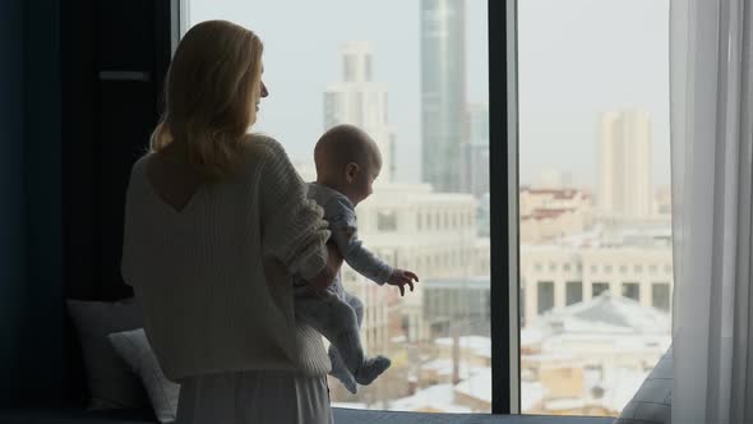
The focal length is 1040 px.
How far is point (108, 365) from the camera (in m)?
3.697
